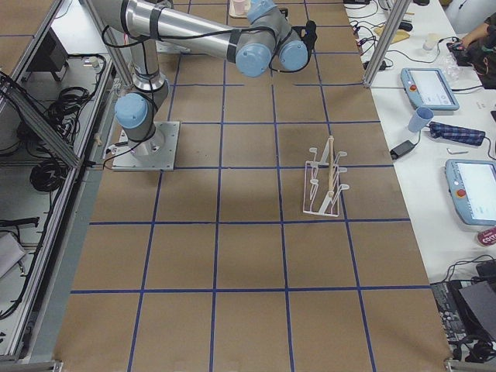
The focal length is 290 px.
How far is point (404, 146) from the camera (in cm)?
130.4
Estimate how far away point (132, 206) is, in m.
1.10
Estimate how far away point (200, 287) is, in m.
0.95
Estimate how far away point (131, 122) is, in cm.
102.4
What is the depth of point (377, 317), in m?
0.90
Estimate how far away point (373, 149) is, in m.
1.22
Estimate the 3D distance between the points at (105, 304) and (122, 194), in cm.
40.0
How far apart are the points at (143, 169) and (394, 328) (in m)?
1.06
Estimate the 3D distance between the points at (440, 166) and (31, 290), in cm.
217.2
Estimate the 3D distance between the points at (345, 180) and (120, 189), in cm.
89.7
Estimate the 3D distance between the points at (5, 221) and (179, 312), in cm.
155.5
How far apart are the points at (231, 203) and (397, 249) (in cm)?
61.6
